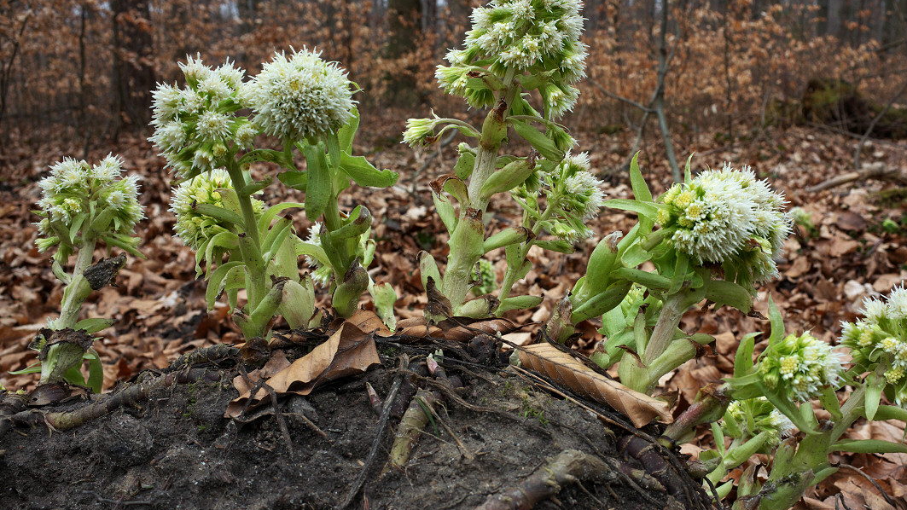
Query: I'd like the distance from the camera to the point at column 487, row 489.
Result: 12 inches
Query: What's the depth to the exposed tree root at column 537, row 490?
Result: 11 inches
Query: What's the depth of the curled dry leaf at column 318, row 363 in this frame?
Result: 13 inches
